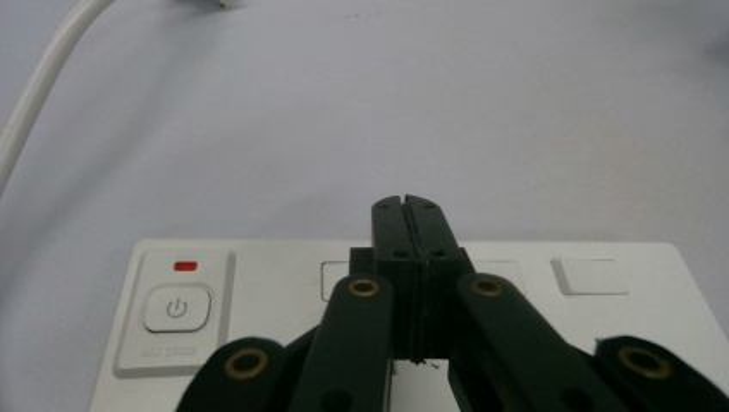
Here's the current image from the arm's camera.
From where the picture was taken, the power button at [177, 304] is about 11 cm away.
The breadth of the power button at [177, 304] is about 2 cm.
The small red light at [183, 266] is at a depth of 12 cm.
